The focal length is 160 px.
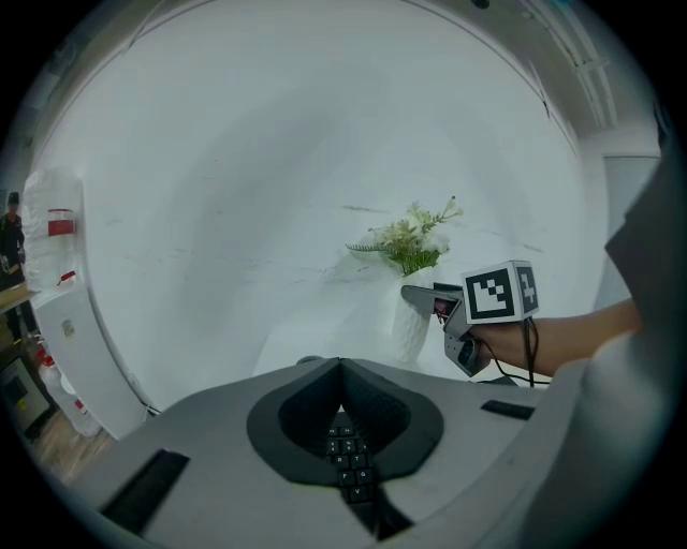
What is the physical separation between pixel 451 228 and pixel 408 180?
0.178m

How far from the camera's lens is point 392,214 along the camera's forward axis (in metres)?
0.360

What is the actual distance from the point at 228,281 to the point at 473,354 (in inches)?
19.55

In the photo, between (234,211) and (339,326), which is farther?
(339,326)

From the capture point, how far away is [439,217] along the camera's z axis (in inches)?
14.86

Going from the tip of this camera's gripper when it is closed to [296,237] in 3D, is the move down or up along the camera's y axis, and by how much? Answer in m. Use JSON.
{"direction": "up", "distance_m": 0.135}

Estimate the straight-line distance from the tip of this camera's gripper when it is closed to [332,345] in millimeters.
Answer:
323

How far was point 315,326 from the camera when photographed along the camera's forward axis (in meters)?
0.390

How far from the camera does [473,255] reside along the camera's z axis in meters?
0.420

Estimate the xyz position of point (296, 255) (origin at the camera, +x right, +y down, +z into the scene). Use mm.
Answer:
(-105, -42, 349)

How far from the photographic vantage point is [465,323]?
0.176m

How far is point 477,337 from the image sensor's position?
17.5 centimetres

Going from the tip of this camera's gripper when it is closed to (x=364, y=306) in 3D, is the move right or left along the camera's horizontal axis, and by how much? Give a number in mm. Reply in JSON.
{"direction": "right", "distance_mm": 42}

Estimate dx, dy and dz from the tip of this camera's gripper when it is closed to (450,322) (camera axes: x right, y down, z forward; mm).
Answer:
(138, 13, 86)

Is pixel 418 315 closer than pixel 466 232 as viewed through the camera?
Yes

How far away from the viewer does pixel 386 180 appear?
0.340 meters

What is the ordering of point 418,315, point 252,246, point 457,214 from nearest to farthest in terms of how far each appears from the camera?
point 418,315 → point 252,246 → point 457,214

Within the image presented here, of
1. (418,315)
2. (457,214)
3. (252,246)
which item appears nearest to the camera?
(418,315)

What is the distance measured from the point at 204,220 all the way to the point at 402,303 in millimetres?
476

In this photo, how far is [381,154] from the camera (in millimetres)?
324

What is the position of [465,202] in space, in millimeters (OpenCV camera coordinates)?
(349, -210, 380)

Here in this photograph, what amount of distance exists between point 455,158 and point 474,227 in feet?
0.699

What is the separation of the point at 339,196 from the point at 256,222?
193 mm

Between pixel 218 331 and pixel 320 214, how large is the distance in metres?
0.402

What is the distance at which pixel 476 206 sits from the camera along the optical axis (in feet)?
1.272

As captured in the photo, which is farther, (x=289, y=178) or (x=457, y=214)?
(x=457, y=214)

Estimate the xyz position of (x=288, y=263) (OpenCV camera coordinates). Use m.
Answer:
(-0.125, -0.026, 0.349)
